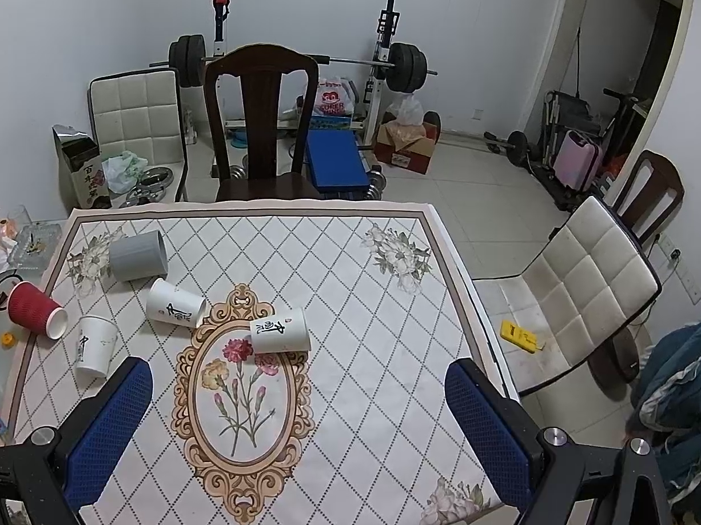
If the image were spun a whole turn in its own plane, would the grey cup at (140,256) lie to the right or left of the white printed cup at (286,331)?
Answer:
Left
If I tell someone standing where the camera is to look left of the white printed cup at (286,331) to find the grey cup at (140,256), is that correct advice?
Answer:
Yes
